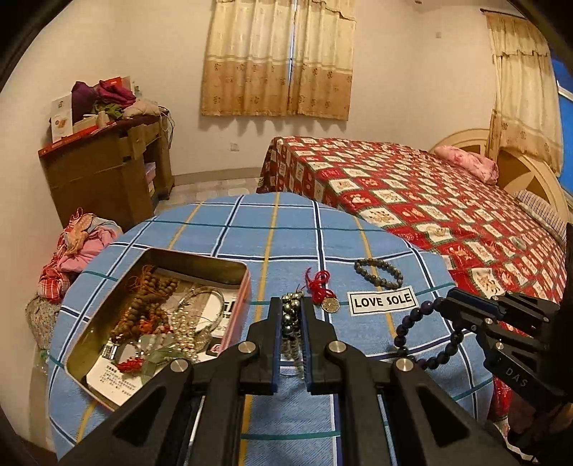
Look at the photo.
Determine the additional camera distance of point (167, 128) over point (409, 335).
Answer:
1.391 m.
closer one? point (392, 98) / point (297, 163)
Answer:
Point (297, 163).
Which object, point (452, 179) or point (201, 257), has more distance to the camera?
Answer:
Point (452, 179).
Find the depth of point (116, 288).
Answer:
0.190 m.
